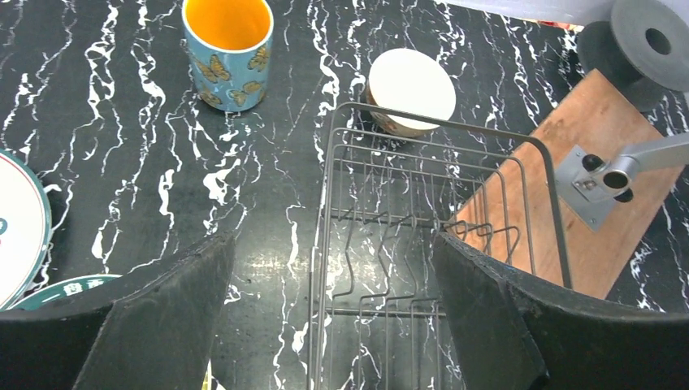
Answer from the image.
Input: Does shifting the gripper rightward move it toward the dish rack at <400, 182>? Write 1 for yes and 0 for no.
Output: 1
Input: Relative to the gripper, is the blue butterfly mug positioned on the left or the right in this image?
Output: left
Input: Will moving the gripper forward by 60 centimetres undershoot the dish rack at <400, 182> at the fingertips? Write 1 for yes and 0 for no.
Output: 0
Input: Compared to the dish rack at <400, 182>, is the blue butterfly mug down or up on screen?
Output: up
